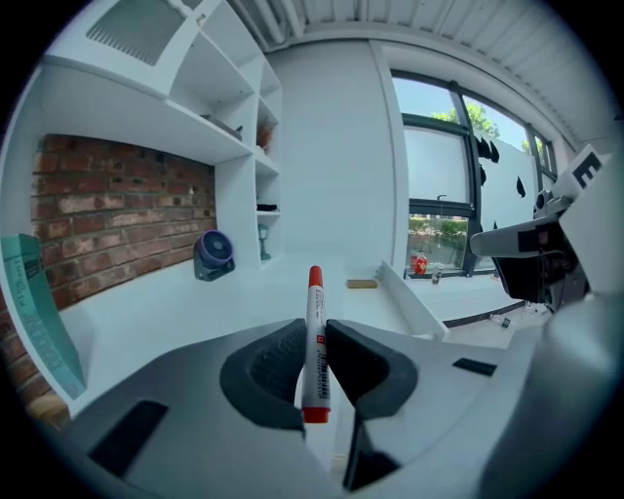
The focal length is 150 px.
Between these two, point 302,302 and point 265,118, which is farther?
point 265,118

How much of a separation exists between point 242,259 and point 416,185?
140.6 cm

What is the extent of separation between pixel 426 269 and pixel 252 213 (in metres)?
1.512

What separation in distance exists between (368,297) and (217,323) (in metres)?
0.560

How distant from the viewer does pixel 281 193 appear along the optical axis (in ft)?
2.762

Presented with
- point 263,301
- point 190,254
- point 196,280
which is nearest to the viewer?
point 263,301

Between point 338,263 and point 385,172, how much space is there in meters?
0.686

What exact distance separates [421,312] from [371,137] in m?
1.029

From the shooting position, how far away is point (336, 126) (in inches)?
31.91

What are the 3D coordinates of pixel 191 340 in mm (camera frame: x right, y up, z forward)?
(-242, -185, 212)

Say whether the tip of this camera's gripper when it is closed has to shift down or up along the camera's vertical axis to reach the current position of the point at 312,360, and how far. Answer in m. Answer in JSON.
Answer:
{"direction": "down", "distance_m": 0.023}

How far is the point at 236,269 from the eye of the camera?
2.039 feet

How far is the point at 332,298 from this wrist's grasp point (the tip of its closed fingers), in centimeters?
30.7

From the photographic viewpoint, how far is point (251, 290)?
43.9 cm

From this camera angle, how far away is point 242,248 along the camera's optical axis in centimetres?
61.8

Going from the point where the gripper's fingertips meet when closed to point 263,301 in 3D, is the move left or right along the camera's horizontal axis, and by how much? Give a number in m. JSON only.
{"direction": "left", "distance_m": 0.146}

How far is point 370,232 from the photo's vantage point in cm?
93.5

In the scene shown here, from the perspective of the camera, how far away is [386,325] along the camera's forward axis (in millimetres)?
424

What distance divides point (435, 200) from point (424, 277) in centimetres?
70.8

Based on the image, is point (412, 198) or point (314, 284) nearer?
point (314, 284)

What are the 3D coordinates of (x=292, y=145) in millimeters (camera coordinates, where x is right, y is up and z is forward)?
(-138, 675, 856)

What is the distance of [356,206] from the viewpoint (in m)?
0.911

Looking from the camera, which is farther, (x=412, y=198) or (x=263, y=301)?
(x=412, y=198)

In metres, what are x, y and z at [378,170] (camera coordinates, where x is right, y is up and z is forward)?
(0.424, 0.506, 0.851)

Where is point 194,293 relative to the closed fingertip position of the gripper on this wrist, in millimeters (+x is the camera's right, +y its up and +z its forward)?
(-396, -98, 280)

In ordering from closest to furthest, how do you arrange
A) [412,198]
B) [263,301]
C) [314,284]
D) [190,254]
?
[314,284] < [263,301] < [190,254] < [412,198]

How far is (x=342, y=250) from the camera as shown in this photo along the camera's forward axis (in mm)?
975
